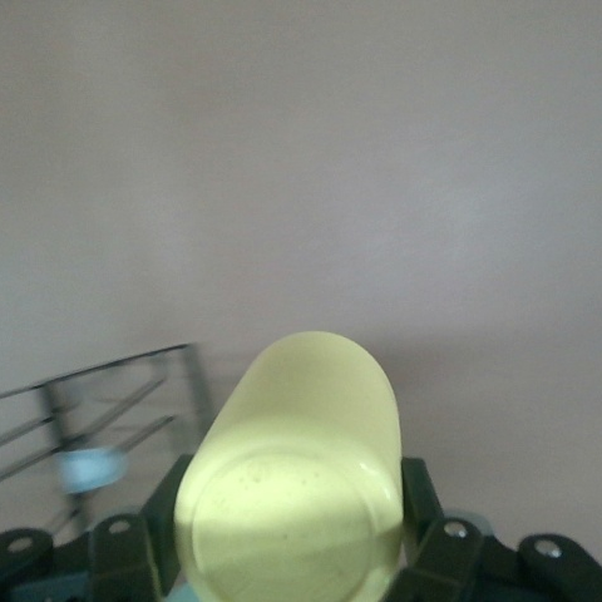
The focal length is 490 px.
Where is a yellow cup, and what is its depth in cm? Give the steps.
Location: (290, 504)
Edges: (188, 467), (399, 467)
Size in pixels = 399 - 188 = 211 px
True size ~ 5.3 cm
Distance = focal length * true size / size in pixels = 490 * 5.3 / 211 = 12.3 cm
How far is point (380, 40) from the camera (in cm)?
36.5
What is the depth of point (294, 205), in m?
0.376
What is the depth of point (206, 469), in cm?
11.6
